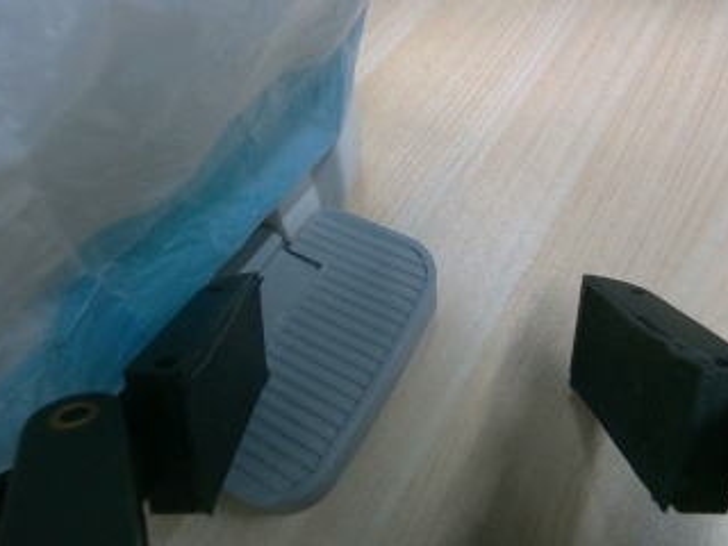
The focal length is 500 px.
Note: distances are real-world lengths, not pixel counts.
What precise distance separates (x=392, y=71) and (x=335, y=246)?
0.089 m

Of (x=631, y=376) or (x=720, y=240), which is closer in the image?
(x=631, y=376)

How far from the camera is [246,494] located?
0.304 ft

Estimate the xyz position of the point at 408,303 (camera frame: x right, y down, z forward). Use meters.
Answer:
(0.010, 0.007, 0.115)

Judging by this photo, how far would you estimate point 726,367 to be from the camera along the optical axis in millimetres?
63

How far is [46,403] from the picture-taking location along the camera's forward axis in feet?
0.216

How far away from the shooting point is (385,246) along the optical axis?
0.116 m

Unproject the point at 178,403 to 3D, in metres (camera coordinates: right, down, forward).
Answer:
(-0.024, 0.017, 0.064)

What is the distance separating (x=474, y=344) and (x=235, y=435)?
6.1 centimetres

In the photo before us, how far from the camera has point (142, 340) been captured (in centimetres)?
7.5

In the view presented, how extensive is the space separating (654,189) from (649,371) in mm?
84

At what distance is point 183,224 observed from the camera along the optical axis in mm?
87

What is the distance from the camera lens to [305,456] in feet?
0.331

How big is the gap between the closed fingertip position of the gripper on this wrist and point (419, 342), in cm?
1.1

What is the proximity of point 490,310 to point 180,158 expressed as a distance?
81mm

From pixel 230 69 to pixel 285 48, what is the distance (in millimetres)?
13

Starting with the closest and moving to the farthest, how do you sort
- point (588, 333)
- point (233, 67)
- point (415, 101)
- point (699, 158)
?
1. point (233, 67)
2. point (588, 333)
3. point (699, 158)
4. point (415, 101)

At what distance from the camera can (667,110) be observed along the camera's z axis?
0.497ft

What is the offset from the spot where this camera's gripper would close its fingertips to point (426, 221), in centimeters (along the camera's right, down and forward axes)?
(0.4, -2.2, 2.6)

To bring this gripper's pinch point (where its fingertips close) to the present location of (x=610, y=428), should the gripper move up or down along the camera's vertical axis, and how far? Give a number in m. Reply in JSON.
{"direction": "down", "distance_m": 0.019}

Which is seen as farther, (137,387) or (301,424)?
(301,424)

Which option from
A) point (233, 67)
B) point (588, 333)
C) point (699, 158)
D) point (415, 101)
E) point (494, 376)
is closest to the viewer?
point (233, 67)

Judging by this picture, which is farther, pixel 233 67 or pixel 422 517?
pixel 422 517

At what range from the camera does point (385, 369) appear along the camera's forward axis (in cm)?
10.8

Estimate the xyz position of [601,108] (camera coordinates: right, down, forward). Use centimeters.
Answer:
(7.7, -5.3, 15.5)

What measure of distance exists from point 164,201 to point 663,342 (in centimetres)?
7.6

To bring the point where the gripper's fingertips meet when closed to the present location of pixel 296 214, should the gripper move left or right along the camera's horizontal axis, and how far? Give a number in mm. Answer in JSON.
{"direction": "left", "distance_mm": 30}
